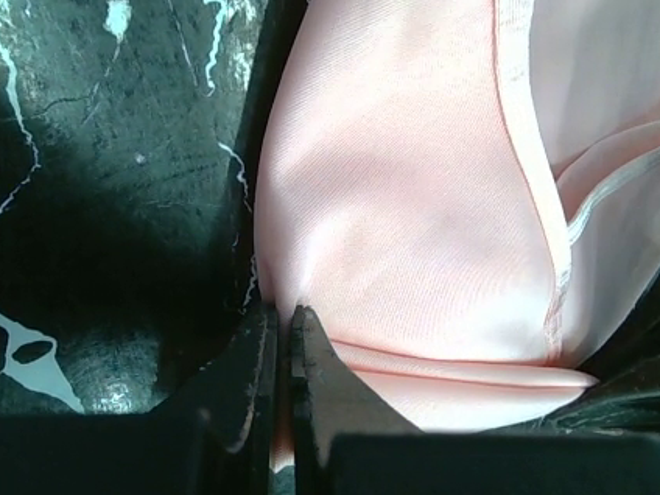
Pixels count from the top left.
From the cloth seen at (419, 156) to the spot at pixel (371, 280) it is 4 centimetres.
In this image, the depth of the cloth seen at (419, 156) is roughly 16 centimetres.
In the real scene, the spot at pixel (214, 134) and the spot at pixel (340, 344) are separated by 5 centimetres, point to point.
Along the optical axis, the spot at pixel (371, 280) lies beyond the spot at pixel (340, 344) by 5 centimetres.
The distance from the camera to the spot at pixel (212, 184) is 13 centimetres.
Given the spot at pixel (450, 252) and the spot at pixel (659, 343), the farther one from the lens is the spot at pixel (659, 343).
